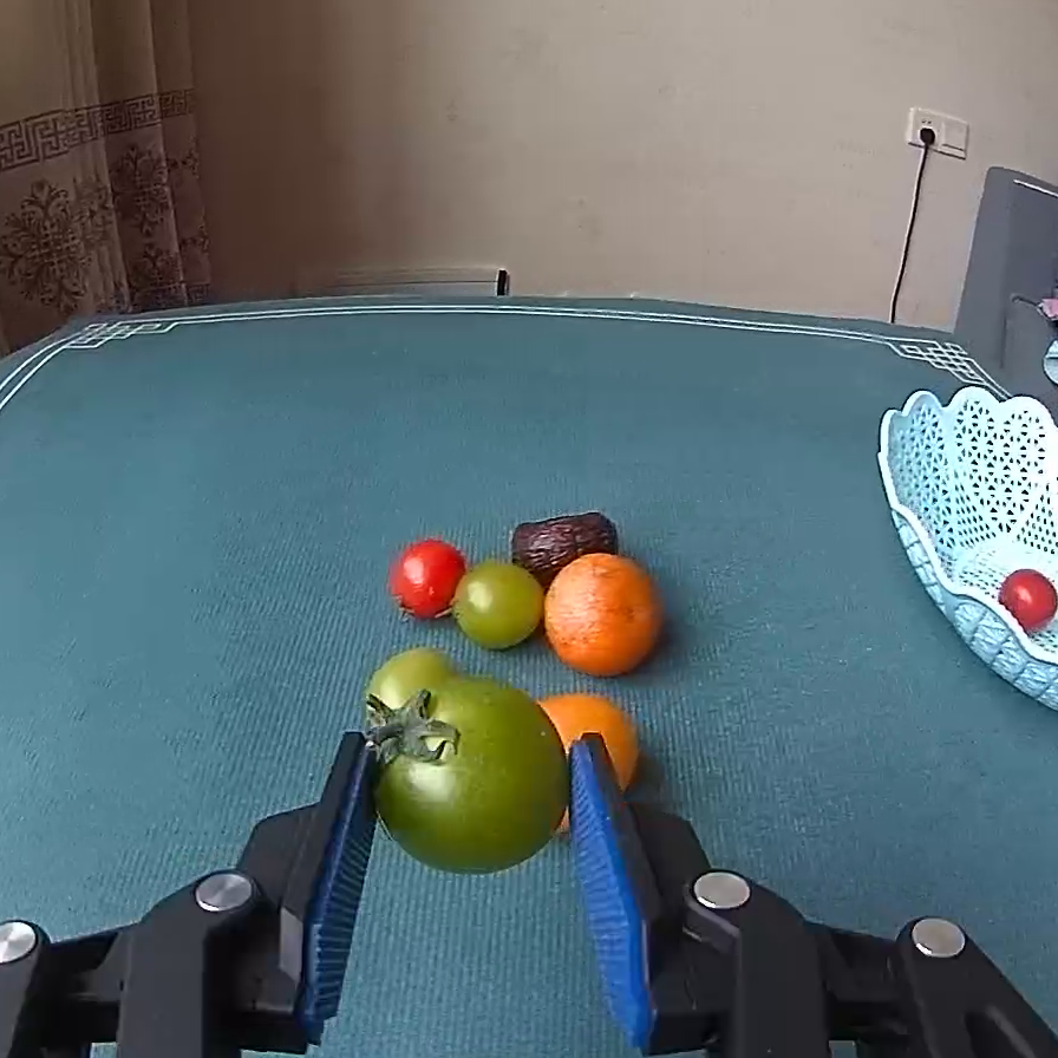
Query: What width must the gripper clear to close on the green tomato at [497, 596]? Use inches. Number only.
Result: 1.2
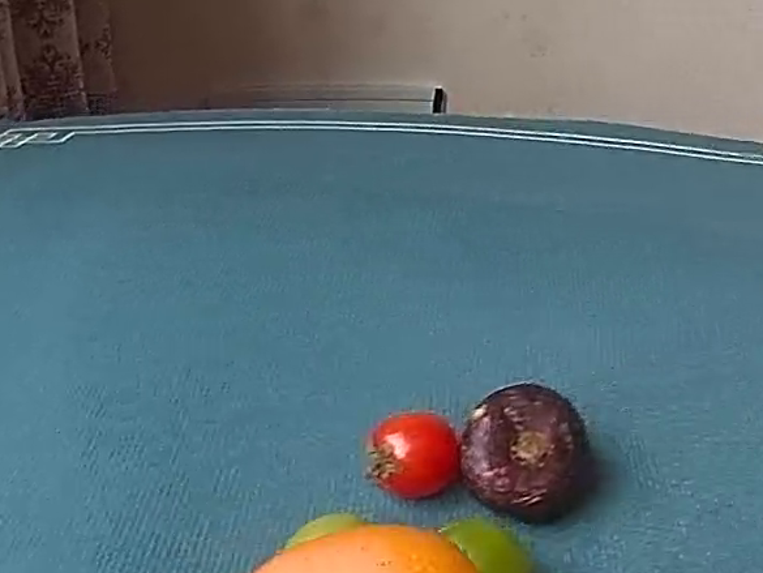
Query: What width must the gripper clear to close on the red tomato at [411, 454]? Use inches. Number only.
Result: 1.1
